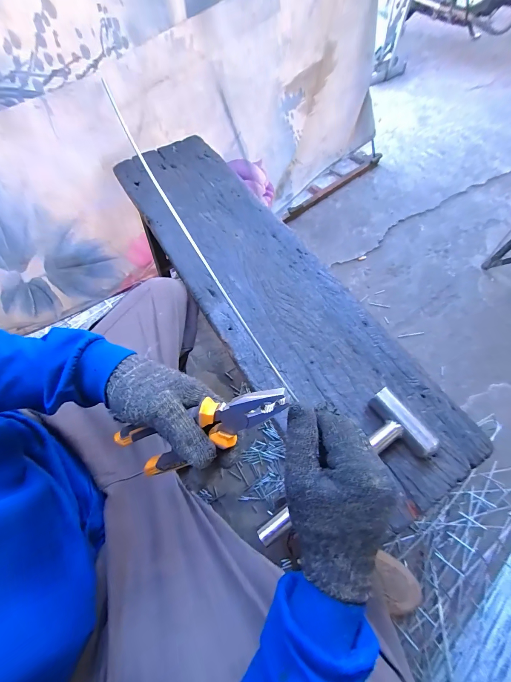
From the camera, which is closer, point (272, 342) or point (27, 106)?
point (272, 342)

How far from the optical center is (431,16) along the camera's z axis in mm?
1623

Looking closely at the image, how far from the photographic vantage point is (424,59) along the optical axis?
174.9cm

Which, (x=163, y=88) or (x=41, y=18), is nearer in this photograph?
(x=41, y=18)

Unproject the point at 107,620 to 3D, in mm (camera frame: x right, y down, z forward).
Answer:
(-151, 284, 289)

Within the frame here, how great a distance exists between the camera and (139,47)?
0.710 m

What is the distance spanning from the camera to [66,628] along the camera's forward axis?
0.722ft

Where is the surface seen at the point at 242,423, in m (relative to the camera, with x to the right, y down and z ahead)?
(-0.012, 0.075, 0.256)

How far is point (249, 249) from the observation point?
0.585 metres

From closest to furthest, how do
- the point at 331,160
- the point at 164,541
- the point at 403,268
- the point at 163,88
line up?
the point at 164,541 → the point at 163,88 → the point at 403,268 → the point at 331,160

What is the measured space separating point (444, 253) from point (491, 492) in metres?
0.793

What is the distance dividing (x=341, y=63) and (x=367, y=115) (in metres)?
0.225

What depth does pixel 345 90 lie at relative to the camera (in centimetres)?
109.8

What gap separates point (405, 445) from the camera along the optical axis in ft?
1.306

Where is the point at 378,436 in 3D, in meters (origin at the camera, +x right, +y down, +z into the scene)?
(0.166, 0.129, 0.385)

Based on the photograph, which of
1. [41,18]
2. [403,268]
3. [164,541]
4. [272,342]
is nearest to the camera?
[164,541]

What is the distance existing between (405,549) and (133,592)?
625 millimetres

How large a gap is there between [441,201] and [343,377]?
116.8cm

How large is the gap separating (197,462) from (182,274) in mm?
409

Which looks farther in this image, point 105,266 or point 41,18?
point 105,266

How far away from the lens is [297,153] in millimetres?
1118

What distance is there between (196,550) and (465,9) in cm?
255.4

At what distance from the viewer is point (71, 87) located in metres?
0.653
